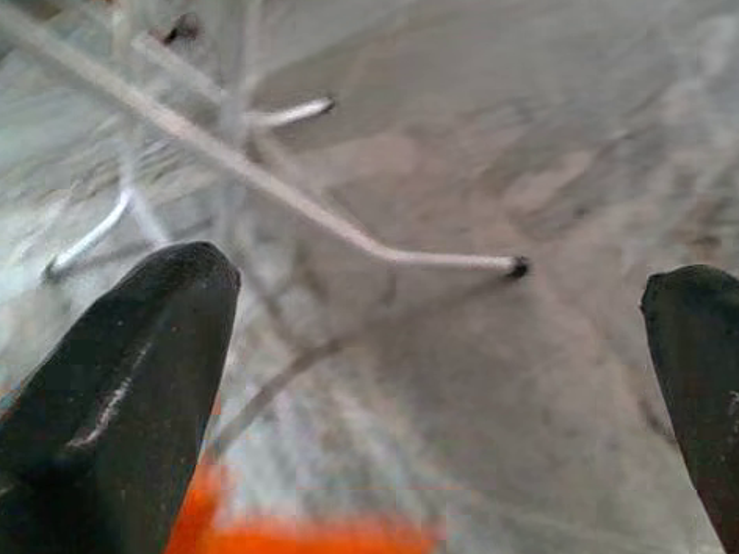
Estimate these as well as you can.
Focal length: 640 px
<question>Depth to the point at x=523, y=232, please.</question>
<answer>997 millimeters</answer>
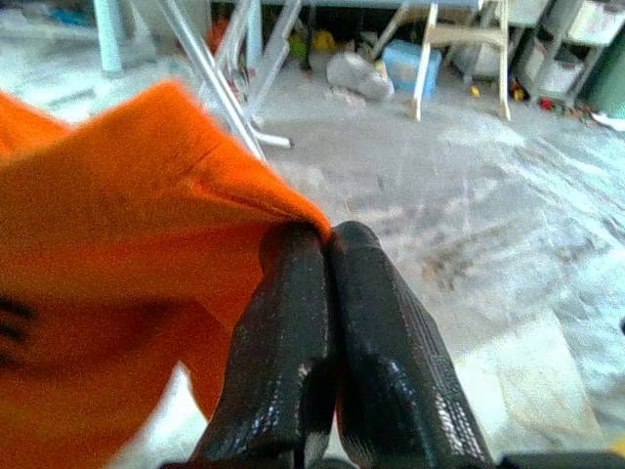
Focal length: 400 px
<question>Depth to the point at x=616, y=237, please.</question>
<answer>1377 millimeters</answer>
